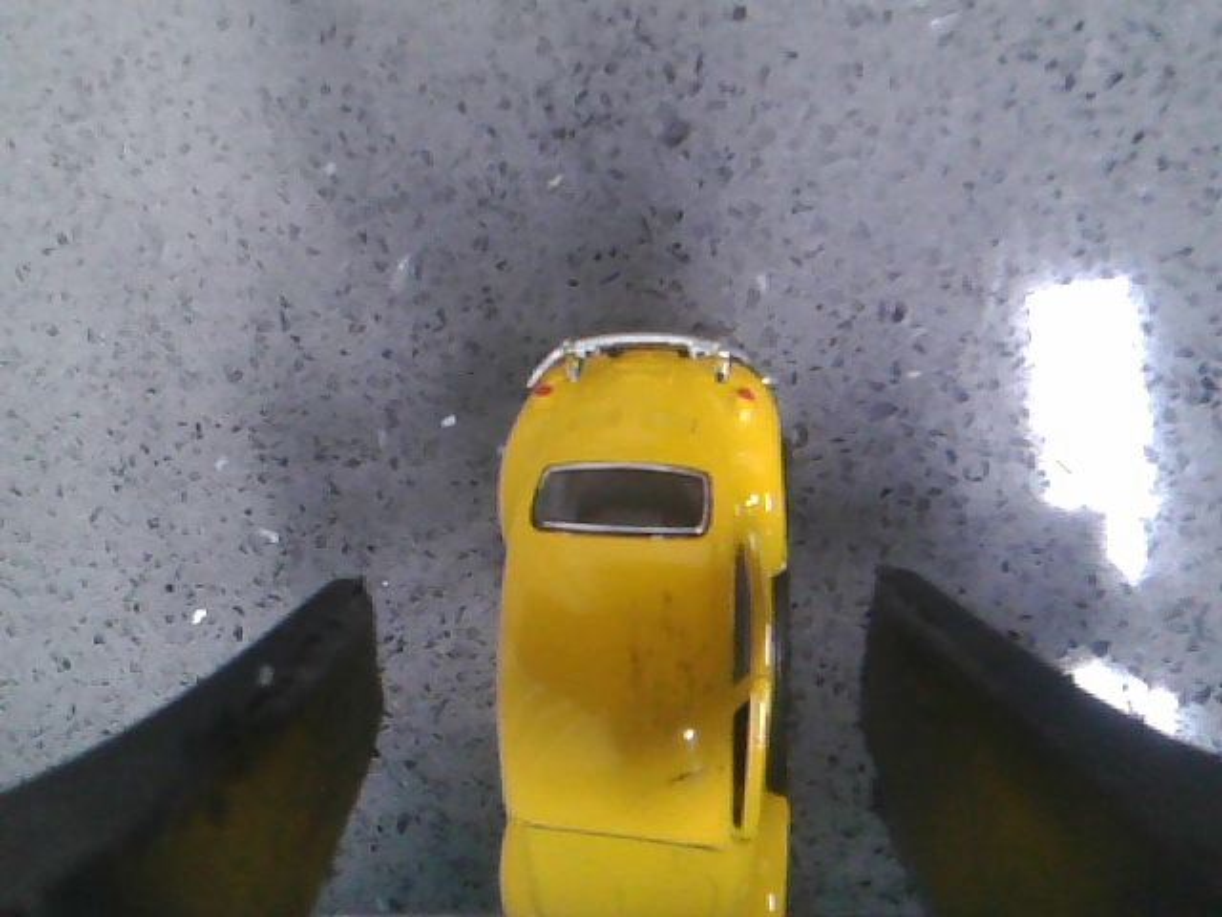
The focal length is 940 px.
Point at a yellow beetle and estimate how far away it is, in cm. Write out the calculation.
Position in the image: (642, 469)
Opposite edges: (501, 625), (781, 625)
Apparent size = 781 − 501 = 280 px
Real size ≈ 4.1 cm
Distance from the camera = focal length × real size ÷ apparent size = 940 × 4.1 ÷ 280 = 13.8 cm
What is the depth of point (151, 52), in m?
0.18
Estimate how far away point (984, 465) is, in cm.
15.1
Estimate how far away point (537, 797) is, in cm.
13.5
